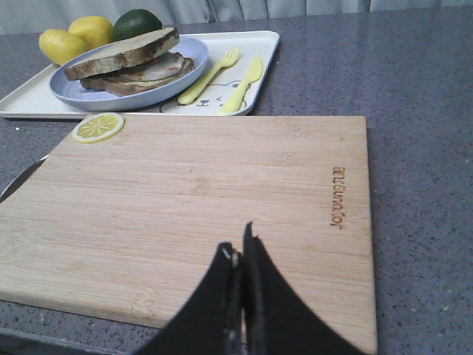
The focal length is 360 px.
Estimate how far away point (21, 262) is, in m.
0.283
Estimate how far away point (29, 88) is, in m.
0.576
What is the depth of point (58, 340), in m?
0.244
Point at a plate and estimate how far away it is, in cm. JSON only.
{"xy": [71, 92], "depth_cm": 52.0}
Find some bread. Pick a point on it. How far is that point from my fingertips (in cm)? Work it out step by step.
Where the fingertips would meet: pixel (243, 269), depth ≈ 11.7 cm
Bread: pixel (127, 53), depth ≈ 45.1 cm
Ahead = object depth - fingertip depth = 45.1 - 11.7 = 33.4 cm
Right of the fingertips ≈ -13.4 cm
Down from the fingertips ≈ -17.4 cm
Straight-line distance = sqrt(ahead^2 + right^2 + down^2) = sqrt(33.4^2 + (-13.4)^2 + (-17.4)^2) = 40.0 cm
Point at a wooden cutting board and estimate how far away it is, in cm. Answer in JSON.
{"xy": [112, 231], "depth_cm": 29.5}
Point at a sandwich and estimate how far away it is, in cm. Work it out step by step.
Position in the image: (137, 64)
Edge pixels: (80, 81), (177, 52)
Size in pixels = sqrt((177 - 80)^2 + (81 - 52)^2) = 101 px
True size ≈ 14.0 cm
Depth = focal length * true size / size in pixels = 360 * 14.0 / 101 = 49.9 cm
